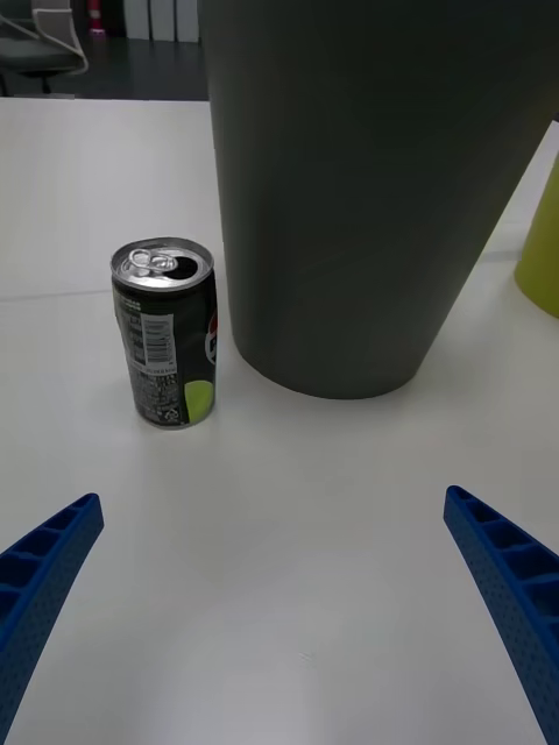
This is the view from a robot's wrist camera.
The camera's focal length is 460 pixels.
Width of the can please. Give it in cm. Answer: Around 5.1 cm across.
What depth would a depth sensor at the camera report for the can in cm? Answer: I'd estimate 22.4 cm.
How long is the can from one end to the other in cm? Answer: My estimate is 11.3 cm.
